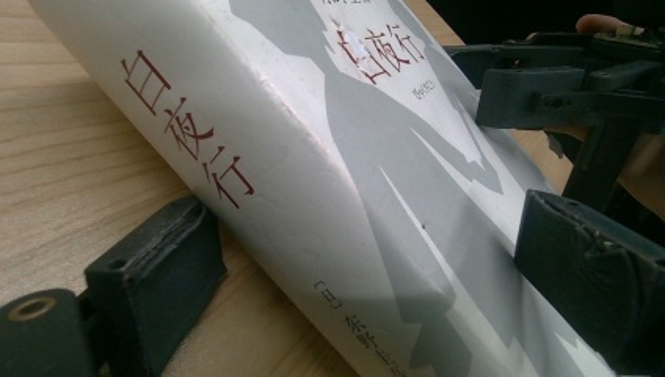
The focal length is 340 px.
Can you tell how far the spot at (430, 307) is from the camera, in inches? 3
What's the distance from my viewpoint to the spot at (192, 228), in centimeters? 7
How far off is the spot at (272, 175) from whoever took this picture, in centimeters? 7
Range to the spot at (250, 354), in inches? 4
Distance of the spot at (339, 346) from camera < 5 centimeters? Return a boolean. false
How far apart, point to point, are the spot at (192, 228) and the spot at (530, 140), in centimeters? 40
